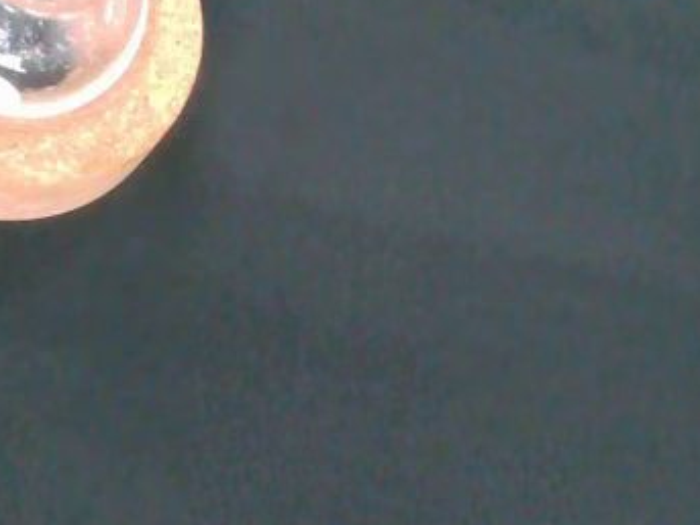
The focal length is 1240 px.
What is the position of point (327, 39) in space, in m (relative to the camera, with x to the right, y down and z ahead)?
(-0.006, -0.057, 0.320)

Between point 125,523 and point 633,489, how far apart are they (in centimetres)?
13.6

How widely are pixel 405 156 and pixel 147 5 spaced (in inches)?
3.35

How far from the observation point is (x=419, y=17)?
0.33 meters

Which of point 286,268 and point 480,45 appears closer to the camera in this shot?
point 286,268

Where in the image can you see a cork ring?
[5, 158]

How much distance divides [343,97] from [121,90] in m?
0.07

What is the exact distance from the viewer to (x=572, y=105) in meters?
0.35

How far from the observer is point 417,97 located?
12.89 inches

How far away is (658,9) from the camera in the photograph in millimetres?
366

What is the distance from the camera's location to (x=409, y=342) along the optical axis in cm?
31.2

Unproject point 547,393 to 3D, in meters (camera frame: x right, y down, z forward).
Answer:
(0.052, 0.034, 0.326)

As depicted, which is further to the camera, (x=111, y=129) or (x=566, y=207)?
(x=566, y=207)

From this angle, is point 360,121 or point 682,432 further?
point 682,432

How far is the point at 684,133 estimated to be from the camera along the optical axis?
1.184ft

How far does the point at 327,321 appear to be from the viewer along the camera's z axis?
30.4 centimetres

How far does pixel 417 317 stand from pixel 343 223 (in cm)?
3.0

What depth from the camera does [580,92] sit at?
34.9 cm
